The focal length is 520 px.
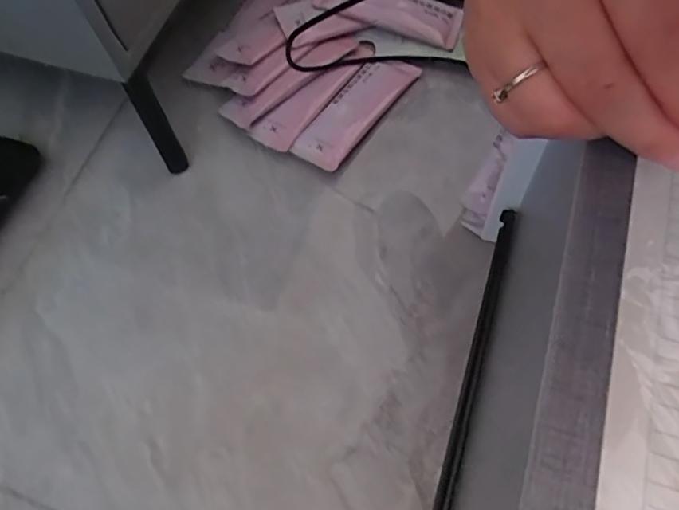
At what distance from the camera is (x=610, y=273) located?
152 millimetres

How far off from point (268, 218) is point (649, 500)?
15.41 inches

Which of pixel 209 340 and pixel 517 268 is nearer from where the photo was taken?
pixel 517 268

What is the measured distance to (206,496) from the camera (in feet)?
1.323

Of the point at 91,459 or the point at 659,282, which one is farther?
the point at 91,459

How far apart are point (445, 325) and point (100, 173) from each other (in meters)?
0.365

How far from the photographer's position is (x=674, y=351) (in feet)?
0.518

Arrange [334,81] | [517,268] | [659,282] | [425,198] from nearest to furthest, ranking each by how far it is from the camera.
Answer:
[659,282] → [517,268] → [425,198] → [334,81]

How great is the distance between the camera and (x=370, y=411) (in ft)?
1.386

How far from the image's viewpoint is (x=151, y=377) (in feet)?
1.419

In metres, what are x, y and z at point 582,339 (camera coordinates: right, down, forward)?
(0.068, 0.024, 0.146)

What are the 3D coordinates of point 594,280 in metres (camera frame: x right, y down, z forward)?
(0.074, 0.008, 0.152)

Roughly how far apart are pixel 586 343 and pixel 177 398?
0.357 metres

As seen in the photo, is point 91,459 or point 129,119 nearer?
point 91,459

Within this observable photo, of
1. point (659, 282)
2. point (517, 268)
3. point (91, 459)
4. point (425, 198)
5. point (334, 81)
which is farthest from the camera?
point (334, 81)

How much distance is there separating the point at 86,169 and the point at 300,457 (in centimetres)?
35.2

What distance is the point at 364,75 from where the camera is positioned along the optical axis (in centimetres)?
53.7

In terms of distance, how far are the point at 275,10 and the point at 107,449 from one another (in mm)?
446

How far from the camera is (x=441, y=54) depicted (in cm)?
54.0

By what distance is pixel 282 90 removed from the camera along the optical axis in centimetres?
52.8

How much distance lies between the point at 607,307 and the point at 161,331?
37.2 cm

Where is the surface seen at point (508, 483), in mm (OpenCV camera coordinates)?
(76, 103, 235)

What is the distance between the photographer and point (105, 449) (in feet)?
1.382
